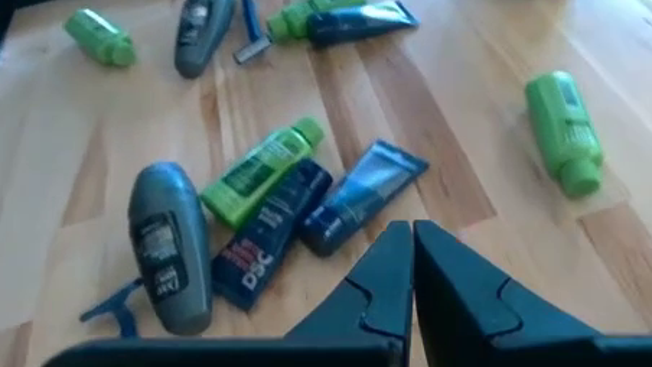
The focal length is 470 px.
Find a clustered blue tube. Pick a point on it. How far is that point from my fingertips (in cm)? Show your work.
Where the fingertips would meet: at (418, 234), depth ≈ 10.9 cm
Clustered blue tube: at (364, 195), depth ≈ 30.3 cm
Forward = object depth - fingertip depth = 30.3 - 10.9 = 19.4 cm
Right of the fingertips ≈ -1.6 cm
Down from the fingertips ≈ 0.8 cm
Distance = √(forward² + right² + down²) = √(19.4² + (-1.6)² + 0.8²) = 19.5 cm
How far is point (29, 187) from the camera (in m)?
0.363
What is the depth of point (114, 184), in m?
0.356
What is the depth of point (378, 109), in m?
0.378
